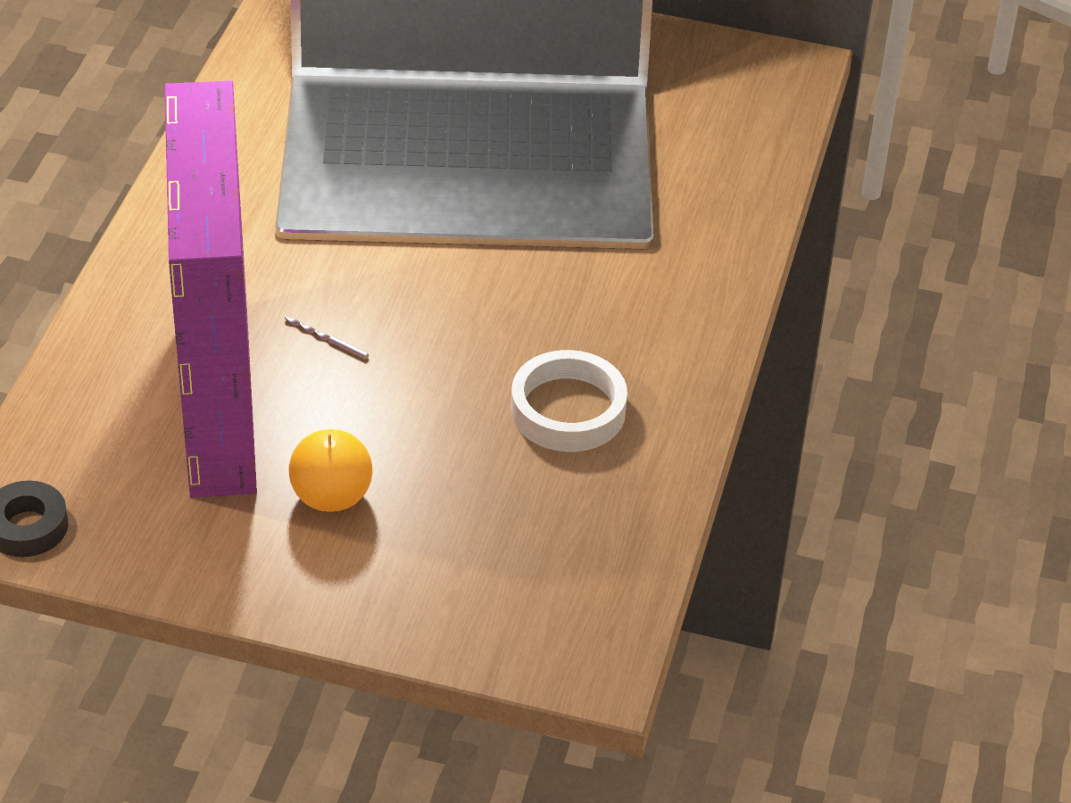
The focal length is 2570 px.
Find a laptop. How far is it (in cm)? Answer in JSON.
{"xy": [469, 123], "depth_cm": 239.7}
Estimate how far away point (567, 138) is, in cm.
238.5
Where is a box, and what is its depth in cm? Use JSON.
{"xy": [209, 287], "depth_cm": 191.0}
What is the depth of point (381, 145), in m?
2.369
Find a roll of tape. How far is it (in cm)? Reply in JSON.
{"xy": [564, 431], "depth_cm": 210.3}
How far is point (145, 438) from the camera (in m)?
2.114
